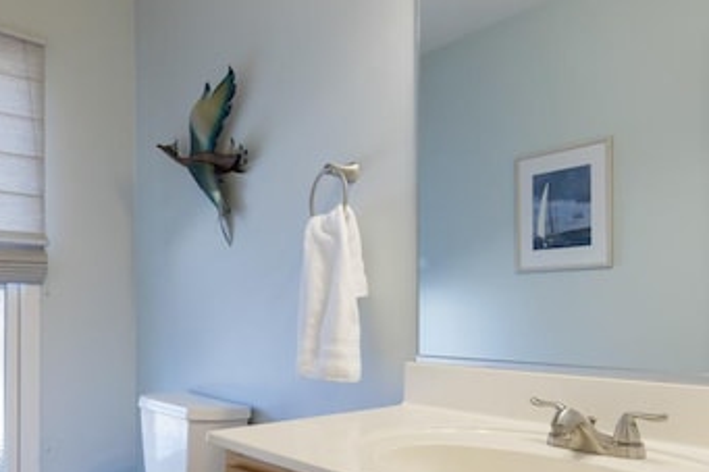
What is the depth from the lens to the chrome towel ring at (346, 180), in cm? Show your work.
Edge pixels: (359, 164), (309, 217)
True size parallel to the image plane ≈ 18.4 cm
Apparent size = √((359 − 309)² + (217 − 164)²) = 73 px
Focal length ≈ 600 px
Distance = focal length × true size / apparent size = 600 × 18.4 / 73 = 151.2 cm
